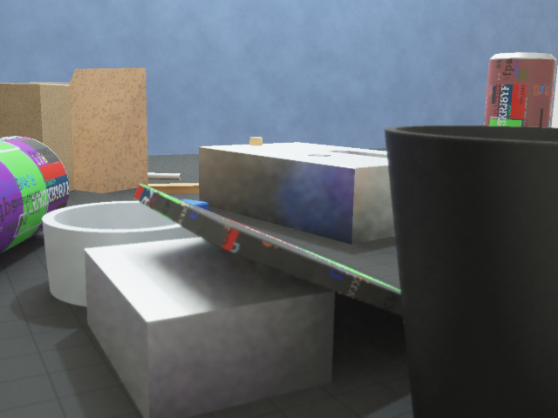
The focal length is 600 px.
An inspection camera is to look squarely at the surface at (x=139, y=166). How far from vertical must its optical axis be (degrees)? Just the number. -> 90
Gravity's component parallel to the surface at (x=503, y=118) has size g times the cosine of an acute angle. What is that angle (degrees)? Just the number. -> 0
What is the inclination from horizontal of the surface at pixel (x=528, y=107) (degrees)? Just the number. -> 90
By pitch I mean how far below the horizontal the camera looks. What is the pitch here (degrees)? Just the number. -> 10
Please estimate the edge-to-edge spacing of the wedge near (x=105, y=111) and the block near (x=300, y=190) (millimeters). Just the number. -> 109
